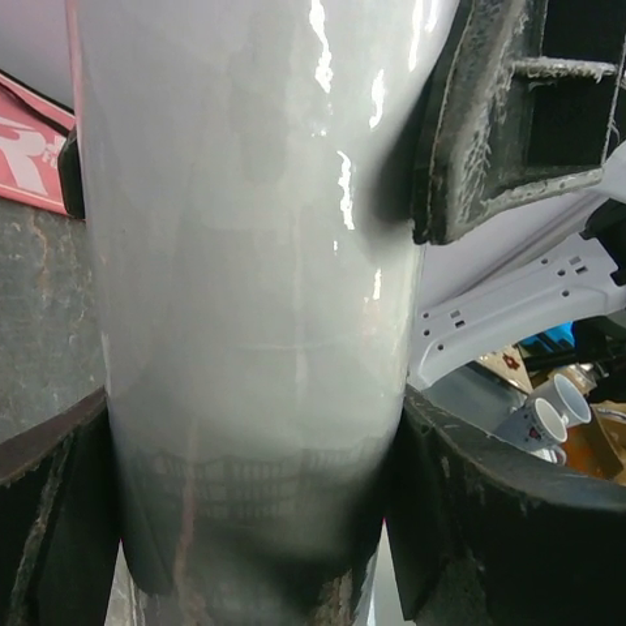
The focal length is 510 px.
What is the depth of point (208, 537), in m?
0.09
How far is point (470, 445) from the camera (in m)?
0.09
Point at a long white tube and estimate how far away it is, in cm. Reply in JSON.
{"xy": [244, 123], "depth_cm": 6.7}
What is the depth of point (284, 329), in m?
0.08
